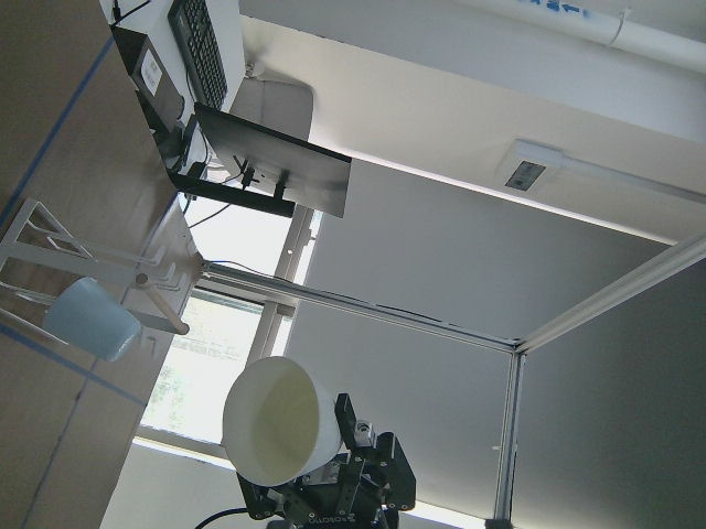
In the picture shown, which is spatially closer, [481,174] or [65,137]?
[65,137]

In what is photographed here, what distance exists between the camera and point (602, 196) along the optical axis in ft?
8.983

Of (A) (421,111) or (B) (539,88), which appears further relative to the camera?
(A) (421,111)

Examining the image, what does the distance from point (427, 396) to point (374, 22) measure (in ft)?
5.738

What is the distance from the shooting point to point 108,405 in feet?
3.357

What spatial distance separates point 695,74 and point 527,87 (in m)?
0.830

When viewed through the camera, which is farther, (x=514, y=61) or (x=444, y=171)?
(x=444, y=171)

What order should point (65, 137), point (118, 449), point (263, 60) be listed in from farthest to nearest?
point (263, 60) > point (118, 449) > point (65, 137)

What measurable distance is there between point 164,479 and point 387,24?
2.223m

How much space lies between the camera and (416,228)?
285.9 centimetres

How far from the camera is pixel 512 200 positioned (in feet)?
9.738

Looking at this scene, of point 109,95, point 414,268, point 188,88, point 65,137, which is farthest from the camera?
point 414,268

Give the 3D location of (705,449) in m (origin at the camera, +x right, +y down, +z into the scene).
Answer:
(1.801, 0.931, 2.609)

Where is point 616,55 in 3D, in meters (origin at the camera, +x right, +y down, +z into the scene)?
(1.197, -0.968, 2.332)

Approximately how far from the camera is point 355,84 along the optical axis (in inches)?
95.29

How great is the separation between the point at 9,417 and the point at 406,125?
2.250m

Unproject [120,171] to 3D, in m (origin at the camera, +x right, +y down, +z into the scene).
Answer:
(-0.371, -0.153, 0.817)

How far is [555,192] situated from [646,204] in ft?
1.542

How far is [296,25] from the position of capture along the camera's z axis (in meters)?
2.204

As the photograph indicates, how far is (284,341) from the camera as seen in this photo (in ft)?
9.256

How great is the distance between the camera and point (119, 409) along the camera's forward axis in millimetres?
1085

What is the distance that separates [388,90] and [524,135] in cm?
69.1

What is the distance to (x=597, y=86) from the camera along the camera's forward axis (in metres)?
2.277
